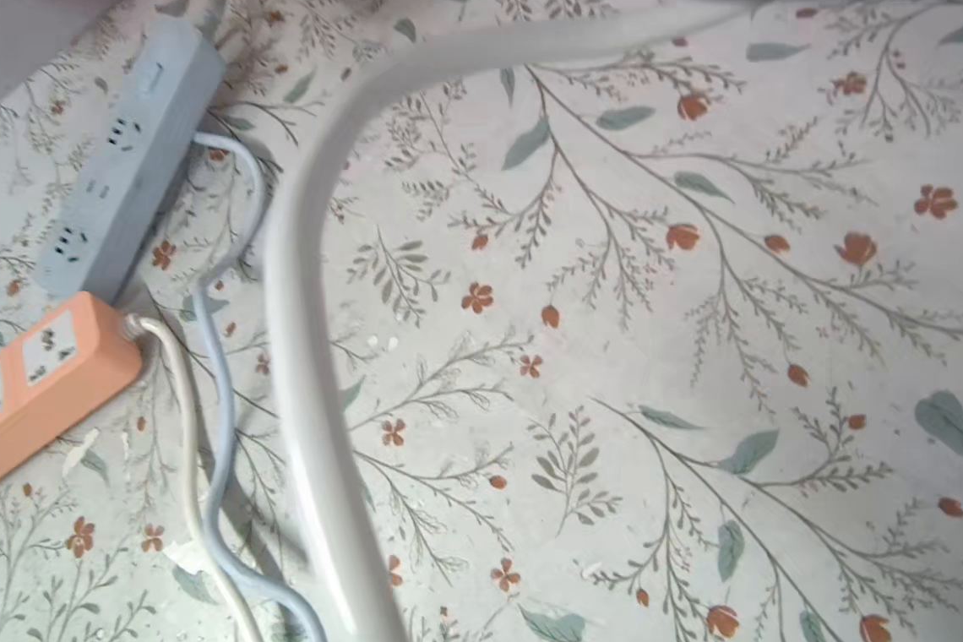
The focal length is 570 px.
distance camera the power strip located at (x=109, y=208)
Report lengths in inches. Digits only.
13.4
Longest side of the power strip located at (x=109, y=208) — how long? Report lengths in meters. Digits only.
0.169
